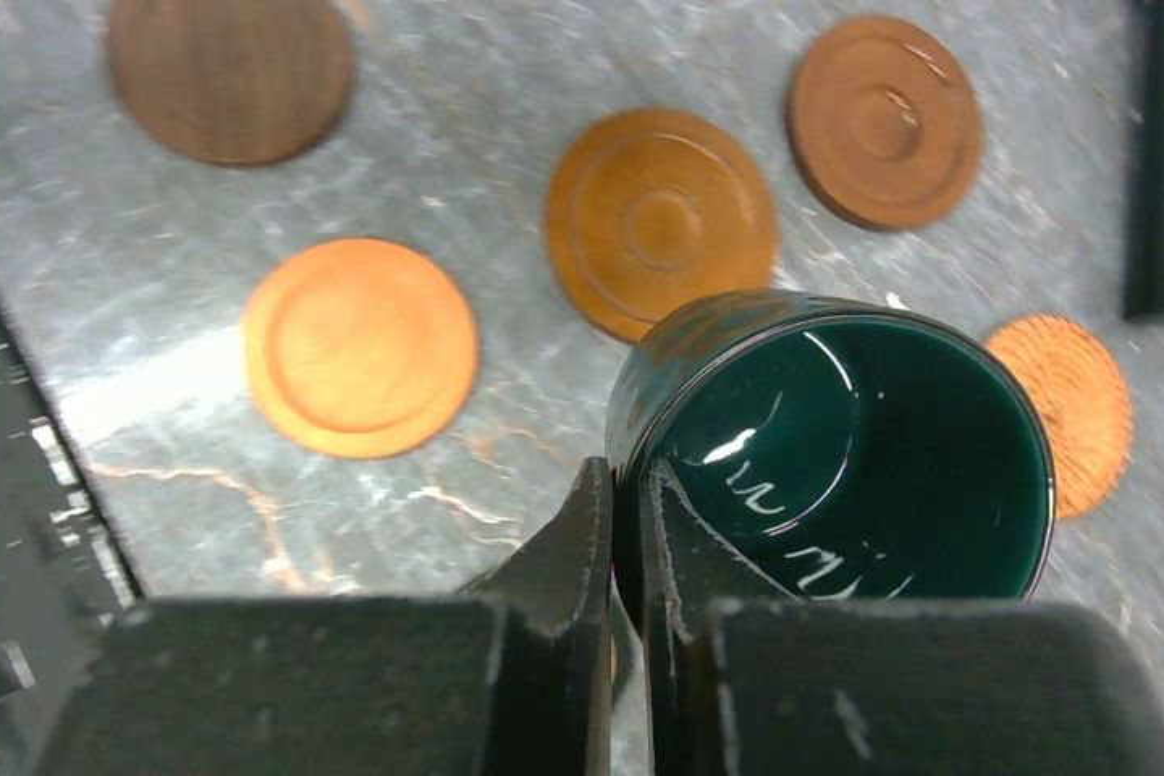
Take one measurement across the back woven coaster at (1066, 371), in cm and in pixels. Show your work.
Real span ≈ 10.3 cm
Opposite edges: (1036, 316), (1110, 492)
Apparent span = √((1110 − 1036)² + (492 − 316)²) = 191 px
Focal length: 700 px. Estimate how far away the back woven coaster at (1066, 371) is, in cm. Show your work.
Distance from the camera = focal length × real span / apparent span = 700 × 10.3 / 191 = 37.7 cm
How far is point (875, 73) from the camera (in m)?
0.35
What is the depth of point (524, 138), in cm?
31.0
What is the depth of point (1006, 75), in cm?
38.1
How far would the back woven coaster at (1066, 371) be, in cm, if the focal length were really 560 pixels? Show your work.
Distance from the camera = focal length × real span / apparent span = 560 × 10.3 / 191 = 30.2 cm
